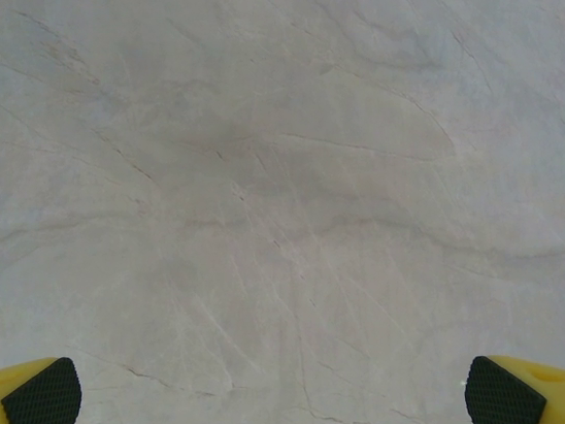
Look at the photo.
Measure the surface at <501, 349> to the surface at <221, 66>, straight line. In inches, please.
~9.7 inches
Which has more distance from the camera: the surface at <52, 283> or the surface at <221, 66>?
the surface at <221, 66>
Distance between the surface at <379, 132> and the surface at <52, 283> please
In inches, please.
~8.1 inches
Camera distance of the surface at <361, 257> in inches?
~9.6 inches
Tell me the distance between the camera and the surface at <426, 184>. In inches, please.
~10.3 inches
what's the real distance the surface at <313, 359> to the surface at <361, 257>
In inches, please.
~2.6 inches
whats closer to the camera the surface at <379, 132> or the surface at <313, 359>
the surface at <313, 359>
